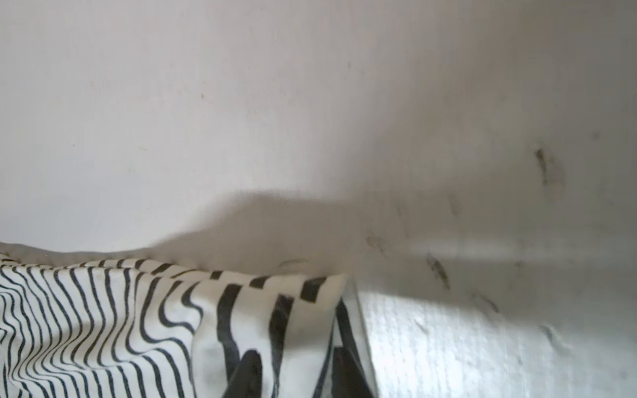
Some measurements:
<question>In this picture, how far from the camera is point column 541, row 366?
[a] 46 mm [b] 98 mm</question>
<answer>b</answer>
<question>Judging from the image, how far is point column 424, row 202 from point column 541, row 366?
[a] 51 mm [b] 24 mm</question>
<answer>a</answer>
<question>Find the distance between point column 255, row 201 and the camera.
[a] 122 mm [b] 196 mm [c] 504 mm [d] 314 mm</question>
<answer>a</answer>
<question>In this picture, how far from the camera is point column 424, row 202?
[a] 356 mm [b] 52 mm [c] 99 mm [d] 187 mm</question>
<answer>c</answer>
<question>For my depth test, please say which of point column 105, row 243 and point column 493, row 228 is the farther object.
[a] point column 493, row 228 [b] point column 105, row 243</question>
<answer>b</answer>
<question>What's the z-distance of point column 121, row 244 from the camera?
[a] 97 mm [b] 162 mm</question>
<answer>b</answer>
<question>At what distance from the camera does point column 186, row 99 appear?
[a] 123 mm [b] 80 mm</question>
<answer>a</answer>
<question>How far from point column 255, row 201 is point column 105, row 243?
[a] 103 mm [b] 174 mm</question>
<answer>a</answer>
